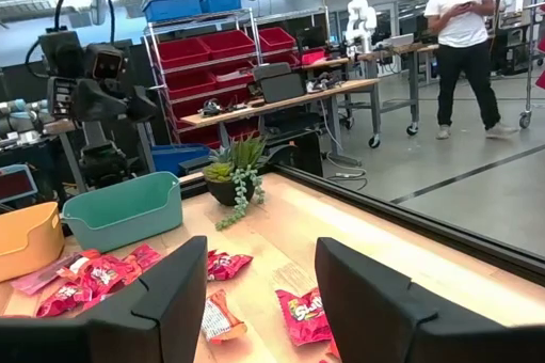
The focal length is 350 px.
Distance from the claw tips to the red packet at (x=308, y=328) is estimated at 24.0 cm.
